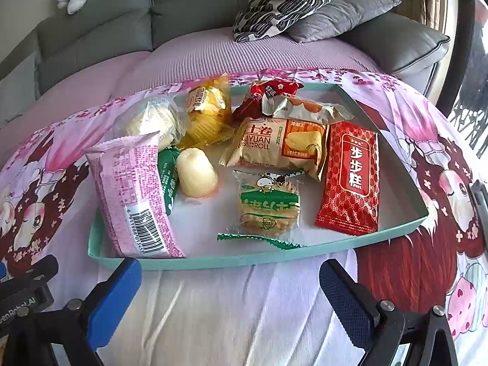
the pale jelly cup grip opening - 33 mm
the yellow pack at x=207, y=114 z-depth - 211 mm
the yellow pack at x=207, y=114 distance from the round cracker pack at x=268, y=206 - 119 mm
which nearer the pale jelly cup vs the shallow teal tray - the shallow teal tray
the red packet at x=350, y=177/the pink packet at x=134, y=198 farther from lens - the red packet
